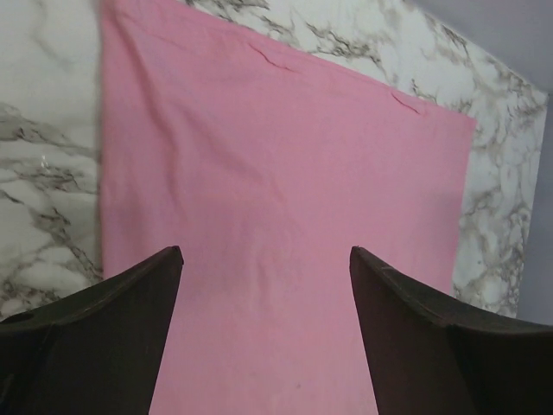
The point at (308, 108) appears at a camera distance of 30.1 cm.
In camera coordinates, the point at (54, 119) has a depth of 19.1 cm.
How much farther the point at (219, 31) is than the point at (75, 42) from the camera: 5.0 cm.
The distance from the point at (54, 119) to the point at (427, 224) is 41.7 cm.
Taking depth into account, the point at (502, 82) and the point at (219, 31) are 49.0 cm apart.
